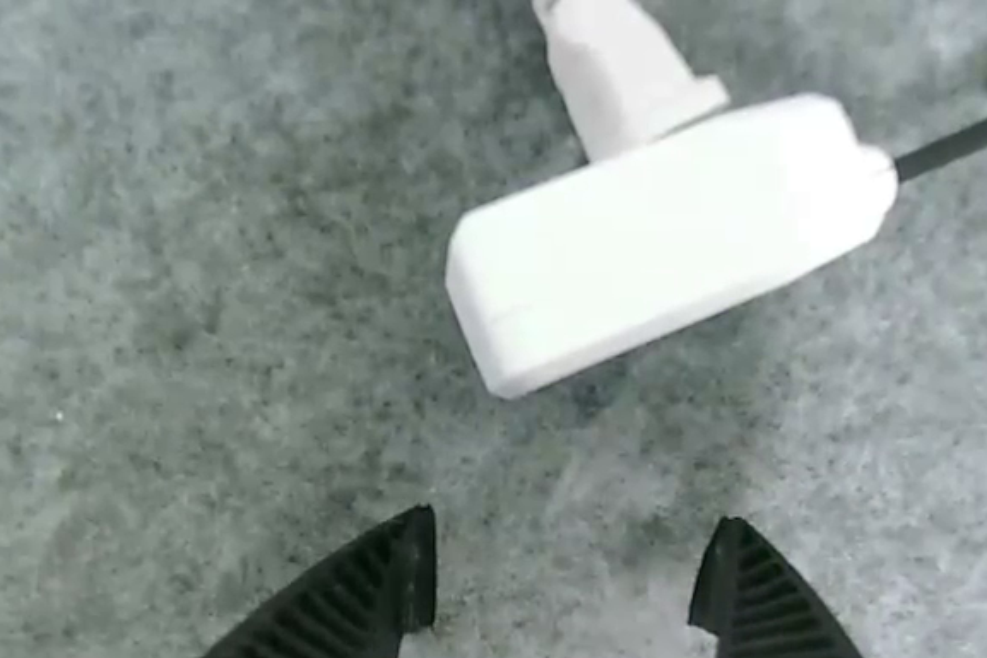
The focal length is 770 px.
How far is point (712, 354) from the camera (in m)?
0.124
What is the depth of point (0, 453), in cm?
12.5
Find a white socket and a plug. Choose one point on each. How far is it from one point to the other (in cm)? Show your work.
White socket: pixel (671, 231), depth ≈ 8.6 cm
Plug: pixel (620, 60), depth ≈ 9.5 cm
Offset in the image plane ≈ 2.4 cm
Depth offset = 9.5 − 8.6 = 0.9 cm
Total distance = √(offset in the image plane² + depth offset²) = √(2.4² + 0.9²) = 2.6 cm
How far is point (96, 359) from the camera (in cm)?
12.1
